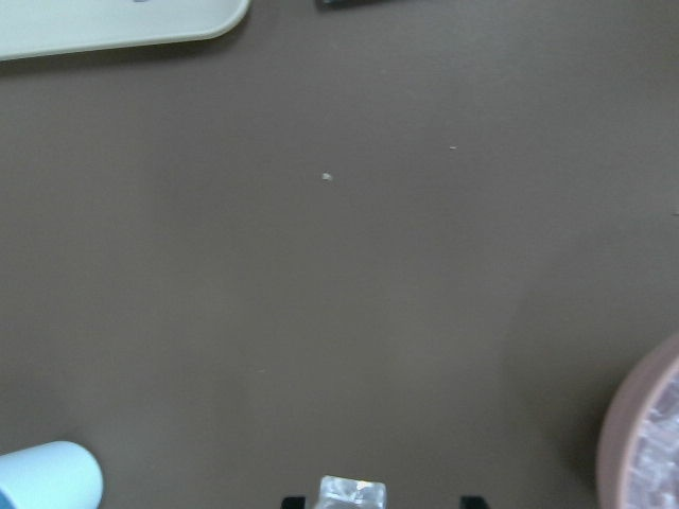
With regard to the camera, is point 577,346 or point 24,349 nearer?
point 577,346

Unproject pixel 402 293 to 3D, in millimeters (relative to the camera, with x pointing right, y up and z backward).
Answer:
(40, -26, -314)

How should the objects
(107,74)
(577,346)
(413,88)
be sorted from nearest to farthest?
1. (577,346)
2. (413,88)
3. (107,74)

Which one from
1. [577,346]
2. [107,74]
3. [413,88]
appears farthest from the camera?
[107,74]

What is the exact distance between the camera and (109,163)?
13.38 inches

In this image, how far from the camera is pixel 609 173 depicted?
305 millimetres

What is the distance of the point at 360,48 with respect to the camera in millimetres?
326

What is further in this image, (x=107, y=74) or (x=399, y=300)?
(x=107, y=74)

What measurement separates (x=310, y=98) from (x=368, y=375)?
0.612 ft

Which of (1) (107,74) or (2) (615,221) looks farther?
(1) (107,74)

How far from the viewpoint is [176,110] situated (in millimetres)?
337

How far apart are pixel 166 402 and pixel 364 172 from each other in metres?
0.20

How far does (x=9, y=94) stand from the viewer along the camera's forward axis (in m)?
0.35

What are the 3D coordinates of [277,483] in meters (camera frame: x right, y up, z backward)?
(-0.041, -0.148, -0.315)

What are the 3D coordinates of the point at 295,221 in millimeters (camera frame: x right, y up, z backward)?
(-30, 21, -324)

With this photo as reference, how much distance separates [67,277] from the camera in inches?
13.32

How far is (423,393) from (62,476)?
221 mm

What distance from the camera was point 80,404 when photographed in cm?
33.2

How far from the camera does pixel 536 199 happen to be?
0.31 meters

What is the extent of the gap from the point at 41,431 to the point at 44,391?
2.7 cm

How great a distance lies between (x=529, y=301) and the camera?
305 mm

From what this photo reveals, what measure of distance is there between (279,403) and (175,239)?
0.13 meters

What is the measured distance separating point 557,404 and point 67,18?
418 millimetres
